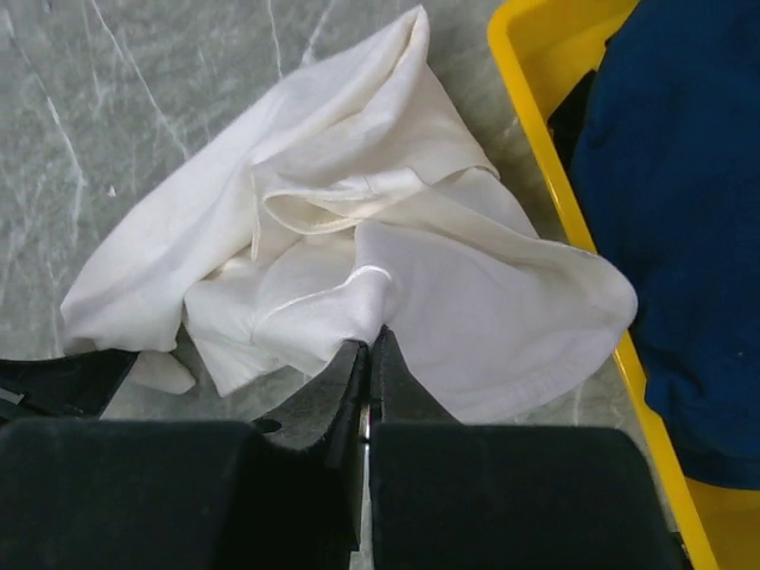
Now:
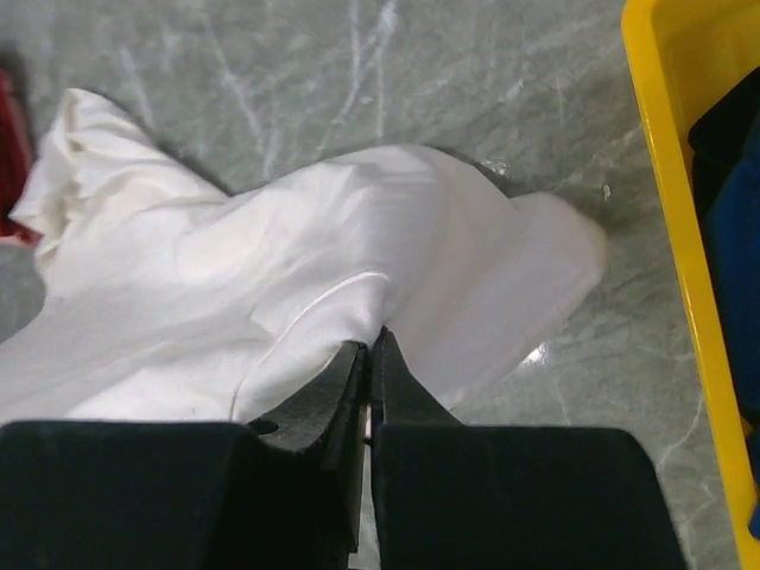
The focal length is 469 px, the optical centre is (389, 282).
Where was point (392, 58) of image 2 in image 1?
hidden
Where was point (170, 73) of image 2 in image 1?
[103, 118]
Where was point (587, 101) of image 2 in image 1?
[473, 110]
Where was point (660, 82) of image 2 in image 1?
[521, 75]
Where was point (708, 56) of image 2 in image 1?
[550, 71]
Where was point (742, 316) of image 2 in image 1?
[607, 237]
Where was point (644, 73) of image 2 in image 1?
[509, 69]
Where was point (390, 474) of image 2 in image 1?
on the gripper
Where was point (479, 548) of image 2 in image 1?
on the gripper
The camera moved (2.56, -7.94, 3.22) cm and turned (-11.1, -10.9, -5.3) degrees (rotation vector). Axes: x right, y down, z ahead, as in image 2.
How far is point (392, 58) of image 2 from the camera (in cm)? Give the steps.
In image 1: hidden, so can't triangulate
Depth ≈ 31.9 cm
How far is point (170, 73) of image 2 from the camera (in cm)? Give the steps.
In image 1: (103, 118)
Lens distortion: small
With the camera's turn undone = (103, 118) rotated by (11.1, 10.9, 5.3) degrees = (214, 6)
Shift in y = 6 − 73 = -67 px
Pixels from centre = 6 − 282 = -276 px
Depth = (focal length × move down − pixels from centre × move ahead) / shift = (469 × (-7.94) − (-276) × 3.22) / (-67) = (-3723.86 − (-888.72)) / (-67) = -2835.14 / (-67) = 42.3 cm
